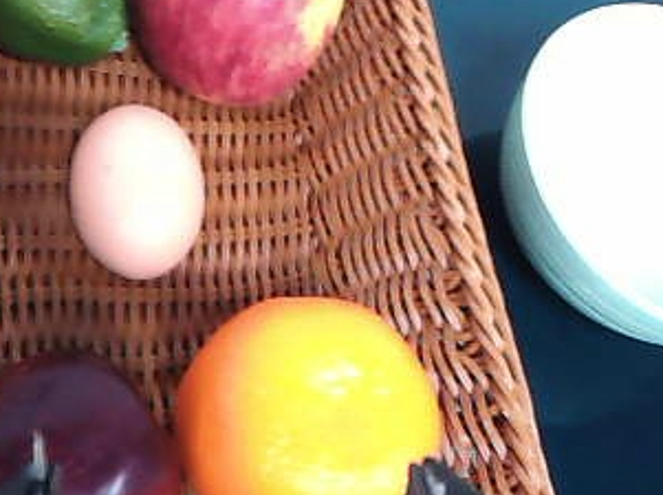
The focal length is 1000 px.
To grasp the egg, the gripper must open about 0.04 meters.
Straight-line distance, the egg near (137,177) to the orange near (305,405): 0.09 meters.
